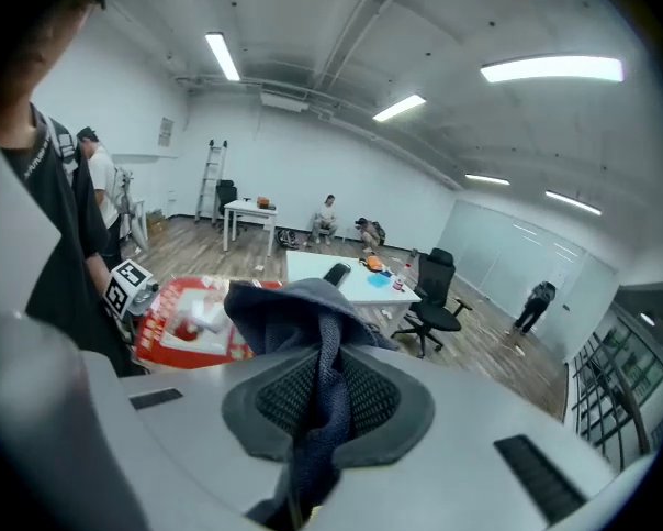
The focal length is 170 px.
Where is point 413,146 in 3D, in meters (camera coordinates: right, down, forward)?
(2.142, -3.097, 3.508)

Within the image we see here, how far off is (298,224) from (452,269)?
3.595m

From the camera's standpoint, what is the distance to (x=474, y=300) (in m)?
3.322

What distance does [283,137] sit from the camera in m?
3.204

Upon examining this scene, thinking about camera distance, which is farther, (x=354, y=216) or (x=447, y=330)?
(x=354, y=216)

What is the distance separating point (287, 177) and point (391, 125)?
286.9 cm

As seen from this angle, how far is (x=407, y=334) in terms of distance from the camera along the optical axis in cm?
187.3

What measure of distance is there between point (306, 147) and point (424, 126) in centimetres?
306.4

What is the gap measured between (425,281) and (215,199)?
4.478 metres

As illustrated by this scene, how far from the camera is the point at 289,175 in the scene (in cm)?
363.4

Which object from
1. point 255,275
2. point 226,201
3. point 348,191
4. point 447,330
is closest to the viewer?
point 447,330

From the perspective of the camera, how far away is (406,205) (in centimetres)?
473.6

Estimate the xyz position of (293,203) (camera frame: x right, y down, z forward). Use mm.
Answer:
(-955, -1545, 3967)

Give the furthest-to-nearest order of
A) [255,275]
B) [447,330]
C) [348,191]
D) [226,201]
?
[348,191], [226,201], [255,275], [447,330]

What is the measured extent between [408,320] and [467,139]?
15.517 ft

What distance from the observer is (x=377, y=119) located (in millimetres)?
2412

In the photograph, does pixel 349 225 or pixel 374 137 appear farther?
pixel 349 225

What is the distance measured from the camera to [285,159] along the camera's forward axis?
3.447 metres

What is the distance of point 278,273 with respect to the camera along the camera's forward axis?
2446 mm

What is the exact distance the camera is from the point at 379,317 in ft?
6.780

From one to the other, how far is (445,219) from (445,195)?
2.959ft

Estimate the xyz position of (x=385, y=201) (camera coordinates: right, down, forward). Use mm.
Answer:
(1590, -1861, 4530)
